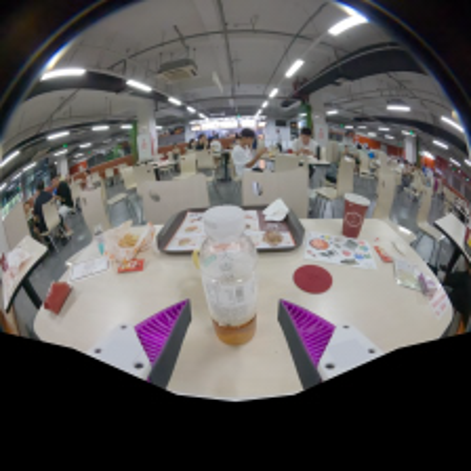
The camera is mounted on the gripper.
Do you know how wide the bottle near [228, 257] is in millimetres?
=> From the image, the width of the bottle near [228, 257] is estimated at 54 millimeters.
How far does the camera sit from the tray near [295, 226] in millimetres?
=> The depth at the tray near [295, 226] is 525 millimeters.
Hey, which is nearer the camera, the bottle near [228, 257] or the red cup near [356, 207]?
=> Looking at the bottle near [228, 257] and the red cup near [356, 207], what sits nearer the lens is the bottle.
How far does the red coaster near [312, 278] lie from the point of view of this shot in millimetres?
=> The distance between the lens and the red coaster near [312, 278] is 364 millimeters.
